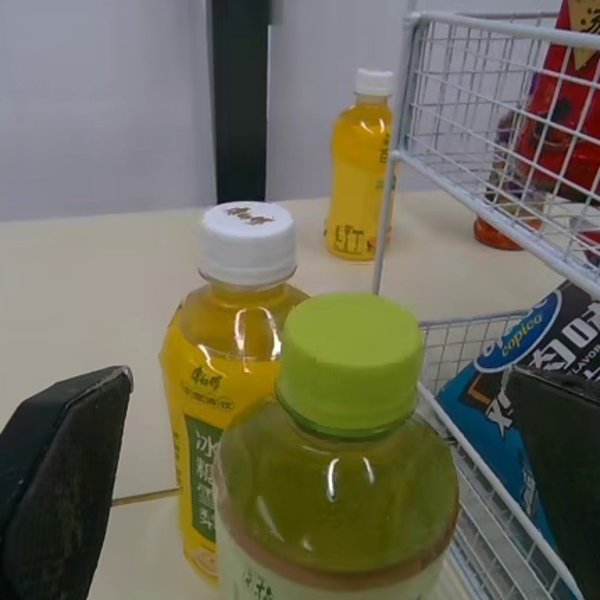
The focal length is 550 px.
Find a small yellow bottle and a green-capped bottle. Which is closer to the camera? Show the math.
Small yellow bottle: pixel (356, 172), depth ~ 45.3 cm
Green-capped bottle: pixel (336, 482), depth ~ 11.6 cm
Comparison: 11.6 < 45.3
Closer: green-capped bottle
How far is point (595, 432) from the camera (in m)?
0.075
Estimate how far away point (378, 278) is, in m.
0.267
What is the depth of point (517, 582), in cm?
20.7
